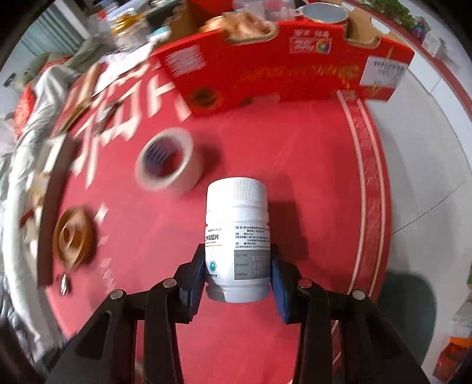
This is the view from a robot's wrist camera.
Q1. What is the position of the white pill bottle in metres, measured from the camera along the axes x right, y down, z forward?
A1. (-0.001, 0.017, 0.094)

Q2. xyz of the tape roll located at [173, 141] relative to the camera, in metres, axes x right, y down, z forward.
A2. (-0.059, -0.054, 0.151)

